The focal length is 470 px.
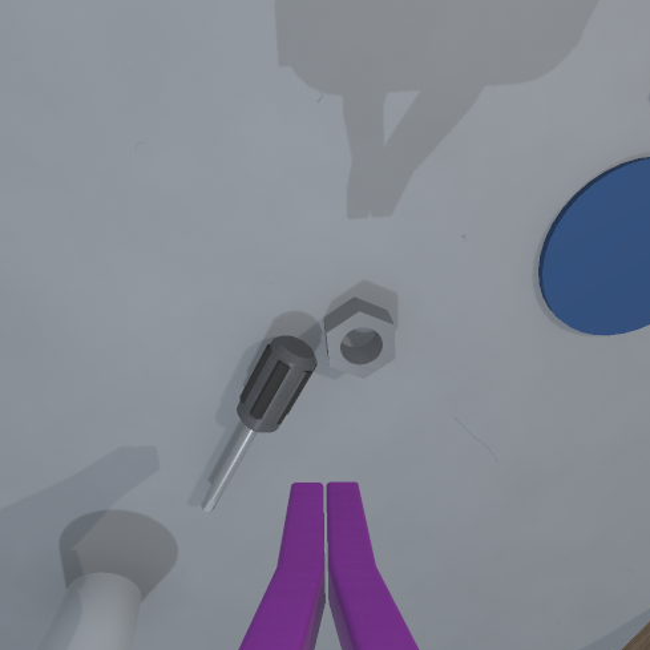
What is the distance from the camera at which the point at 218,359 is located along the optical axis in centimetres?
23.8

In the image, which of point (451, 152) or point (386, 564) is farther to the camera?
point (386, 564)

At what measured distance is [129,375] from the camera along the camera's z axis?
0.24 meters

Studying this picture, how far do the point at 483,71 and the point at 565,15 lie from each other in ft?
0.12

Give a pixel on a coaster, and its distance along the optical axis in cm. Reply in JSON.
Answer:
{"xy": [621, 249], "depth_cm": 22.5}

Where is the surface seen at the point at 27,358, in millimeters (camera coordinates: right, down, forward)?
(-147, 16, 228)

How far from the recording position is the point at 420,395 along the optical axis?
0.26 m

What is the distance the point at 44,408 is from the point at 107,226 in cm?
10.8

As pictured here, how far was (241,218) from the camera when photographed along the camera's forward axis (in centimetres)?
20.7

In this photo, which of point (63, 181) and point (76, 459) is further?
point (76, 459)

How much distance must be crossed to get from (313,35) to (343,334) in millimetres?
122

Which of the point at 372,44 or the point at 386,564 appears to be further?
the point at 386,564

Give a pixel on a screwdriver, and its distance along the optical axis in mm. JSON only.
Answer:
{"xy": [266, 402], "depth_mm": 221}

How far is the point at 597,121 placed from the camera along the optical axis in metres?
0.20

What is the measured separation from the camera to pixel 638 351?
0.847 ft

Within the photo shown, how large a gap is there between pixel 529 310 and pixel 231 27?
0.609 ft

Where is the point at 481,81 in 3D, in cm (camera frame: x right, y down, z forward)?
(6.3, -9.8, 19.0)

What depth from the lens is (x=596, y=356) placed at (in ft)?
0.84

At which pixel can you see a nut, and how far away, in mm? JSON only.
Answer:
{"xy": [363, 354], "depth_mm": 234}

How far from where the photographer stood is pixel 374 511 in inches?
11.70
